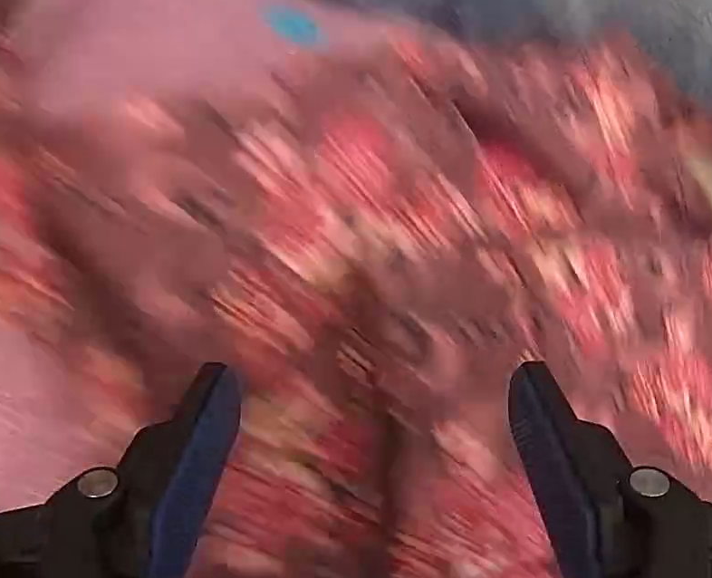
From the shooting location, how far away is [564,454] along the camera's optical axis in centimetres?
8.5

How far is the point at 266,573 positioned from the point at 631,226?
174 mm

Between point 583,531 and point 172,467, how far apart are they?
0.063 m

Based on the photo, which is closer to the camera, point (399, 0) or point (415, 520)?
point (415, 520)

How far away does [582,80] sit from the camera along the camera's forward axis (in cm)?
20.7

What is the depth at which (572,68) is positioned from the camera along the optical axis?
0.685 feet

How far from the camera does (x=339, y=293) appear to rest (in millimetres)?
134

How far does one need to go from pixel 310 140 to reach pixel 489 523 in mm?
107

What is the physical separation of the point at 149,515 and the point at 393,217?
0.323 ft

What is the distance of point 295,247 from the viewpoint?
0.435ft

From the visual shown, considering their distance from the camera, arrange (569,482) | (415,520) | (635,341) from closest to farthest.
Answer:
(569,482) → (415,520) → (635,341)

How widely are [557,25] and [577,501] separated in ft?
0.701

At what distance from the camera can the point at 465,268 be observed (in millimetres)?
152

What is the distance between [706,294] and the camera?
19.8 cm

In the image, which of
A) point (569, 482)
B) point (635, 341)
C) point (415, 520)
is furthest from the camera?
point (635, 341)

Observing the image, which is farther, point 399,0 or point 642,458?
point 399,0

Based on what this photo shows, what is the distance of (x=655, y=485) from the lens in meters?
0.073

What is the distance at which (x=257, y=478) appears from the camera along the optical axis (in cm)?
11.3

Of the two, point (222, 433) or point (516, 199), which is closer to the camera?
point (222, 433)

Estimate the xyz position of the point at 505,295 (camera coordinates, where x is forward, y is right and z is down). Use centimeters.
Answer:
(15.5, 4.2, 0.2)

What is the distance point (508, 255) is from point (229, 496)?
10.3cm

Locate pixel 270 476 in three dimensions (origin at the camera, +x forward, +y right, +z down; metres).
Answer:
(0.114, -0.018, 0.040)

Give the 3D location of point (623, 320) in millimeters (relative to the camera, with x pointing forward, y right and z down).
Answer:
(172, 89, 12)
